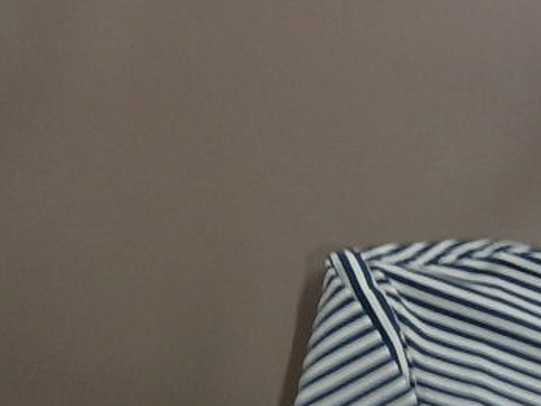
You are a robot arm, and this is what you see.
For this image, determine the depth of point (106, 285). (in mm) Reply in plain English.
The camera sees point (106, 285) at a depth of 272 mm.
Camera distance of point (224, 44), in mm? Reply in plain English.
From where the picture was taken, point (224, 44) is about 340 mm away.
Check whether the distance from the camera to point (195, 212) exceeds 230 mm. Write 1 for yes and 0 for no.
1
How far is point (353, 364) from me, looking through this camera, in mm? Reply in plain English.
The camera is separated from point (353, 364) by 258 mm.
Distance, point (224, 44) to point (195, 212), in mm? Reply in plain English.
The actual distance between point (224, 44) and point (195, 212) is close to 90 mm.
